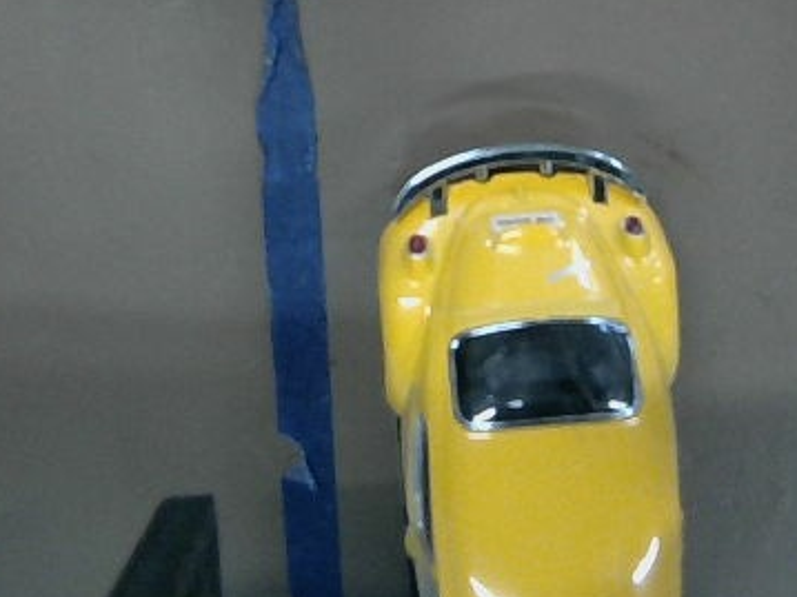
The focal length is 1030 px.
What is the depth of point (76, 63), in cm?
17.0
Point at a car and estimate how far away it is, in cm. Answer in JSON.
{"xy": [529, 302], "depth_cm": 14.8}
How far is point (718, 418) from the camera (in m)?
0.189
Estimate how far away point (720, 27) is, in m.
0.171
